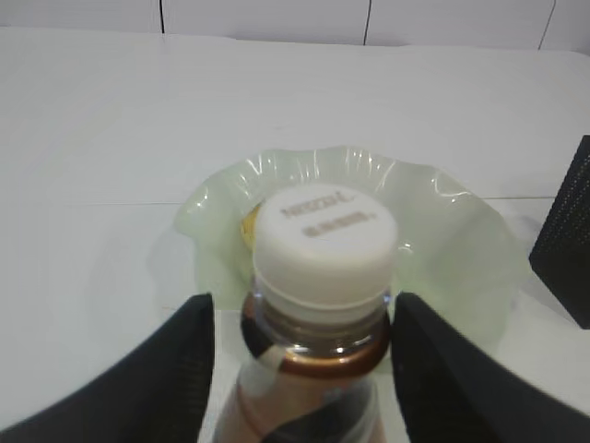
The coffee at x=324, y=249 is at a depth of 0.09 meters.
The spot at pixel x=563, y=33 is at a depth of 0.99 meters.
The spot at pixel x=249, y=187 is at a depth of 0.34 meters.
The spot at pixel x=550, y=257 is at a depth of 0.34 meters.
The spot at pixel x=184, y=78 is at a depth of 0.66 meters.
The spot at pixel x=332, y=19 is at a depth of 0.90 meters.
